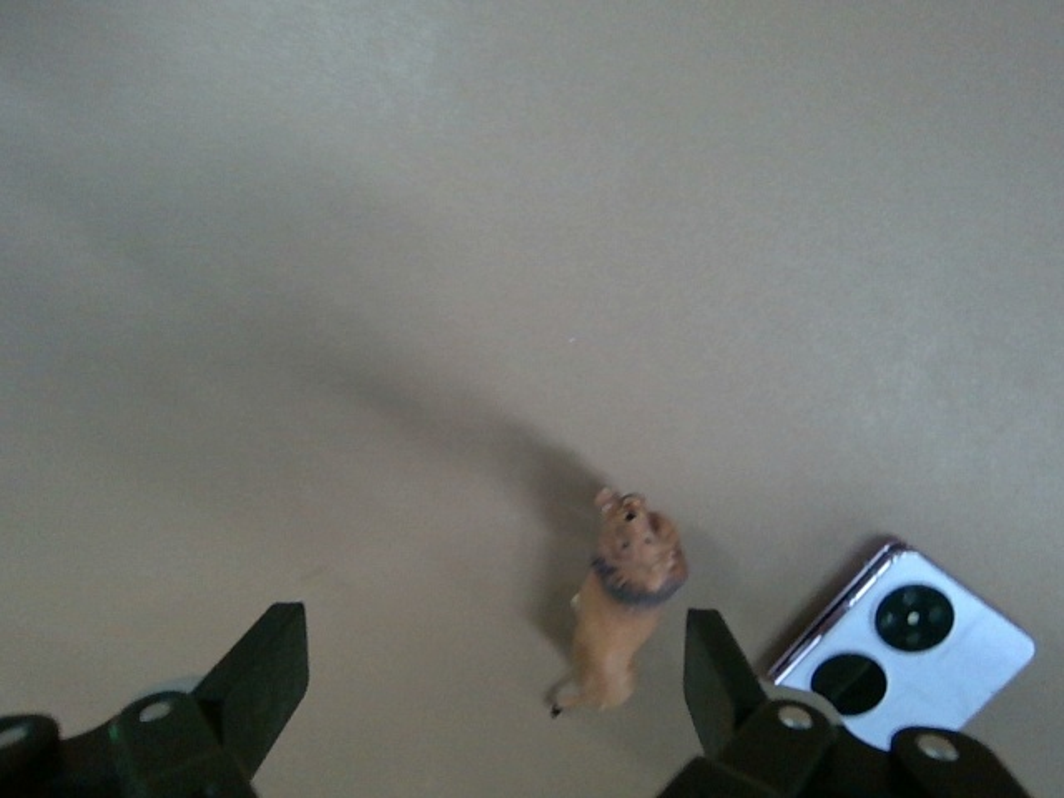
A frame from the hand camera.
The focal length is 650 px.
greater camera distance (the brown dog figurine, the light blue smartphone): the light blue smartphone
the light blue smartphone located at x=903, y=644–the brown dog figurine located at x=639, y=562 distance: 14.2 centimeters
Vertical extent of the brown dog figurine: 6.9 centimeters
